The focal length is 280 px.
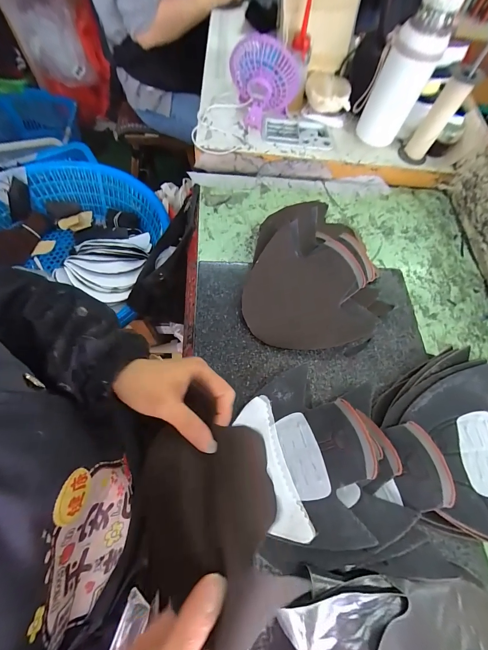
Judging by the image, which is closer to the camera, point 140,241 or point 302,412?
point 302,412

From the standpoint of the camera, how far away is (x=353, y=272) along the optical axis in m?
0.387

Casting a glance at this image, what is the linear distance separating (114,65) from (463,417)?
112.9cm

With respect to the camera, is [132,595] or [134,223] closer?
[132,595]

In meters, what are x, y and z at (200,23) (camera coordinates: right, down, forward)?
(-0.118, -0.815, 0.744)

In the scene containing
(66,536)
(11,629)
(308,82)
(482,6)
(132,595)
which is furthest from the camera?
(482,6)

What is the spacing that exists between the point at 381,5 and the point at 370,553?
2.837 feet

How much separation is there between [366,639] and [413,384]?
25.3 centimetres

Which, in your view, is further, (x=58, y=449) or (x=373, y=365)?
(x=373, y=365)

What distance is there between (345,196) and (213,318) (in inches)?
15.39

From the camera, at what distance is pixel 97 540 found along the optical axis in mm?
257

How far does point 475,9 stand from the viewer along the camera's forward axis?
1321 mm

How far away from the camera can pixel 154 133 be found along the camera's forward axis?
0.945 meters

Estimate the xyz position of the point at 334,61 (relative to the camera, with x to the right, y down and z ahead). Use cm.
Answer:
(18.3, -53.2, 55.5)

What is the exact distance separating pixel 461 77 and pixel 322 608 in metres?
0.753

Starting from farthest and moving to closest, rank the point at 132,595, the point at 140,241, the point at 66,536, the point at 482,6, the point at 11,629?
the point at 482,6 → the point at 140,241 → the point at 132,595 → the point at 66,536 → the point at 11,629

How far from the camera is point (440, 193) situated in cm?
58.8

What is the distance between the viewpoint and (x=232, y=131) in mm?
548

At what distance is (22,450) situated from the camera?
0.189m

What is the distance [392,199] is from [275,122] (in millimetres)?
300

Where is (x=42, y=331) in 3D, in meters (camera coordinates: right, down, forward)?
(-0.194, 0.006, 0.265)

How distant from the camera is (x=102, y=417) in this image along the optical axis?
0.295m

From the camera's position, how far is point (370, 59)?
0.503 m
